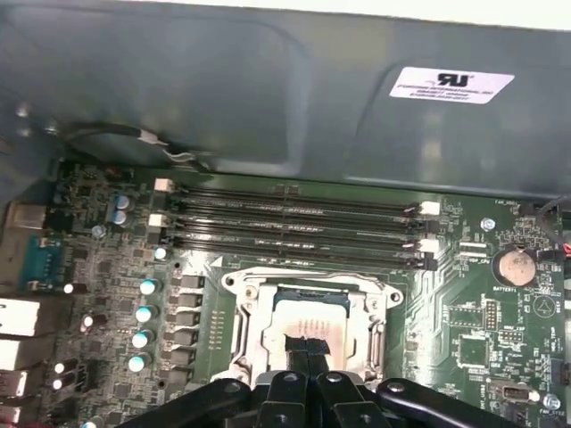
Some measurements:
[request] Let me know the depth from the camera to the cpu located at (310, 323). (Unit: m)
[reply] 0.19
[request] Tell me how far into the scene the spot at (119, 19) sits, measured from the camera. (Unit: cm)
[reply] 9
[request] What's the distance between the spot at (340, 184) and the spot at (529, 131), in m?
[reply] 0.10
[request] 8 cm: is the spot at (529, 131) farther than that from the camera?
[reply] yes
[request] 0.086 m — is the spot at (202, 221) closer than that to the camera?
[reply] no
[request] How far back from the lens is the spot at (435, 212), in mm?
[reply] 192
